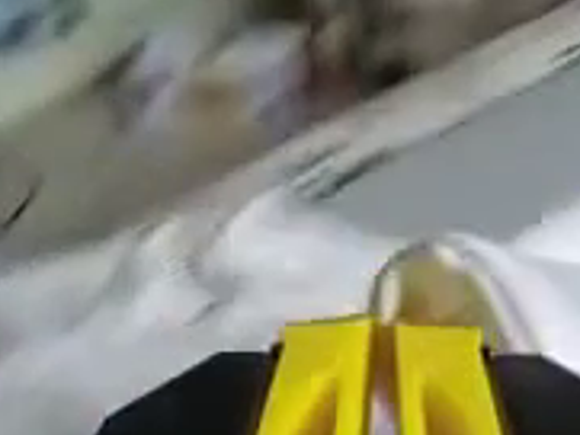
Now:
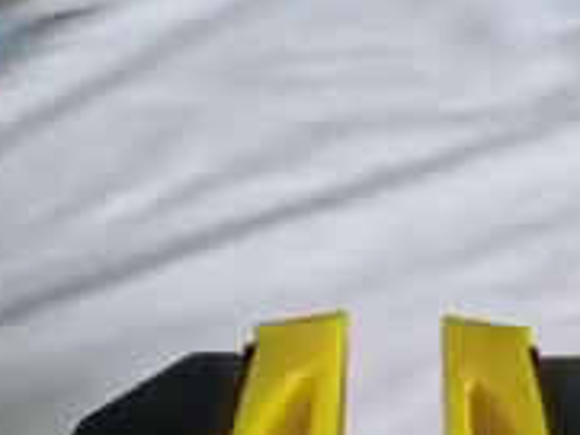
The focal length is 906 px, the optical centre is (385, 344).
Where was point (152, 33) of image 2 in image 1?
out of view
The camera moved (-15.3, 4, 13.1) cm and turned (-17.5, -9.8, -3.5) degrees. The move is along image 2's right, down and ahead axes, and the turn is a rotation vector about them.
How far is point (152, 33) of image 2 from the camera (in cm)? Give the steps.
Same point in image 1: out of view, so can't triangulate
Estimated depth ≈ 48.5 cm
